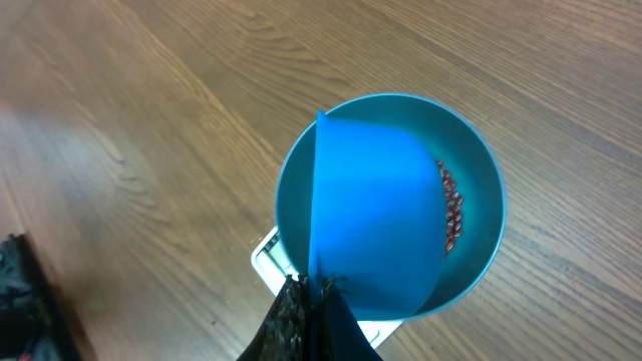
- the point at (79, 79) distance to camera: 0.552 m
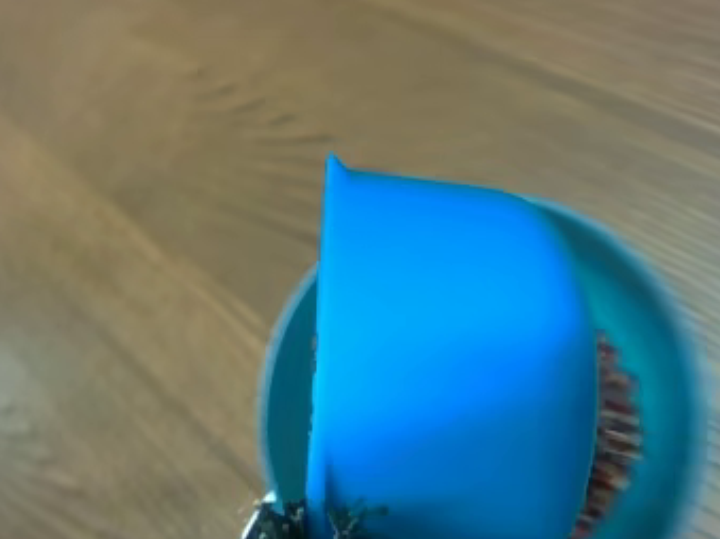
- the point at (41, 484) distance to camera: 0.459 m
